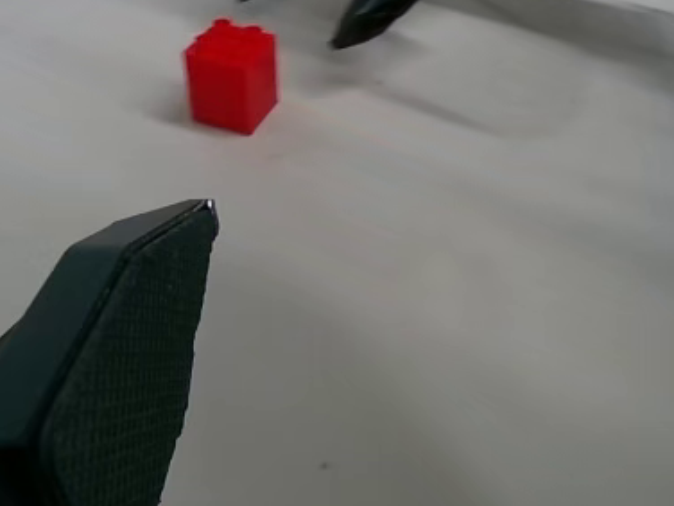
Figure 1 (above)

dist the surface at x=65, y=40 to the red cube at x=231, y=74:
13.8 centimetres.
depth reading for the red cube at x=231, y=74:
30.4 centimetres.
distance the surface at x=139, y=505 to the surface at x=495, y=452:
16.2 centimetres.
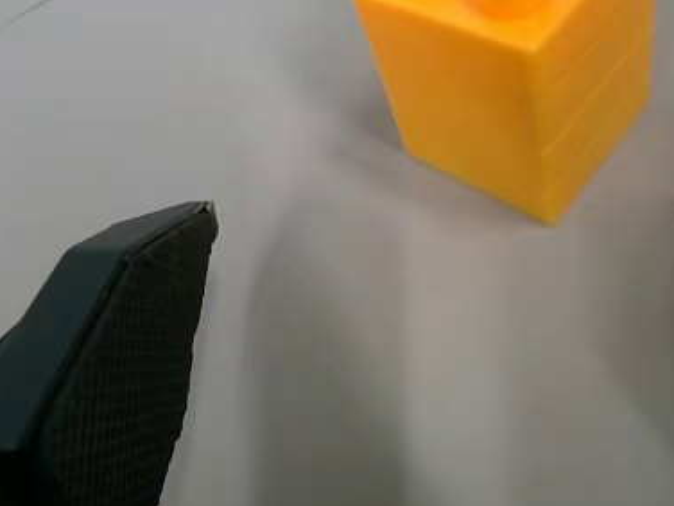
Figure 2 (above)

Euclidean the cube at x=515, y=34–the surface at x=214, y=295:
6.2 centimetres.
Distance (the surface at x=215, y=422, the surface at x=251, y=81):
6.8 centimetres.
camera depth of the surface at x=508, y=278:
10.2 centimetres.
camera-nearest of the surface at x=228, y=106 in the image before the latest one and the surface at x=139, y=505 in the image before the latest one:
The surface at x=139, y=505 in the image before the latest one.
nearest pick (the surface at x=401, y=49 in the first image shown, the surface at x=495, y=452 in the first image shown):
The surface at x=495, y=452 in the first image shown.
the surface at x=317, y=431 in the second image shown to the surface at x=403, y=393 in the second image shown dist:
1.3 centimetres.
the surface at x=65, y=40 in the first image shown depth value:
38.7 centimetres.
